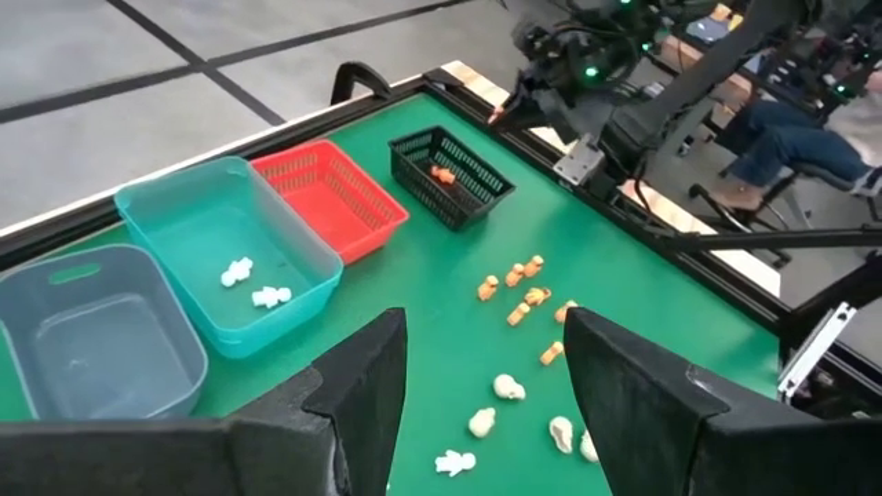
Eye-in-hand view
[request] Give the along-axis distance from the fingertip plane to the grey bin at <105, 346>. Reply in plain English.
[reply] In the gripper's forward direction, the gap from the tips to the grey bin at <105, 346> measures 0.221 m.
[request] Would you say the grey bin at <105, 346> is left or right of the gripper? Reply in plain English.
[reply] With the gripper as reference, the grey bin at <105, 346> sits to the left.
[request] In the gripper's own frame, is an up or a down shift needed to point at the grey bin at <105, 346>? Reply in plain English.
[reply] For pointing at the grey bin at <105, 346>, the required vertical shift in the gripper's frame is down.
